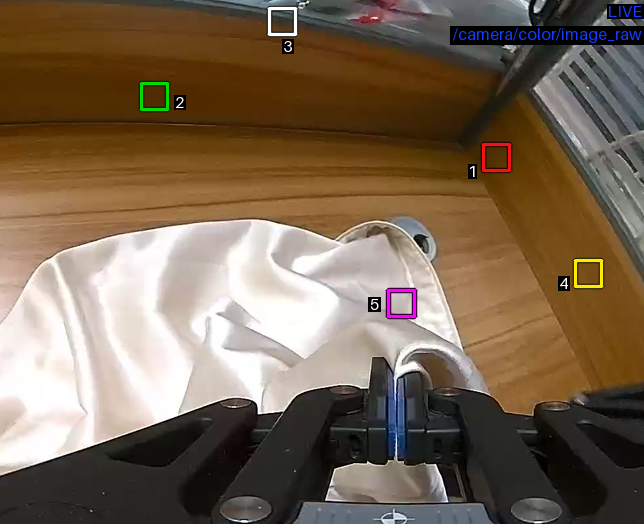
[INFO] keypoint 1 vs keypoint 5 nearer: Keypoint 5.
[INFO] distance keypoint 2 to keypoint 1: 37.1 centimetres.
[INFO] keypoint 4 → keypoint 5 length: 20.9 centimetres.
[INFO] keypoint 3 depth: 35.5 centimetres.
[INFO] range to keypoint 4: 44.3 centimetres.
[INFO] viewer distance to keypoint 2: 37.2 centimetres.
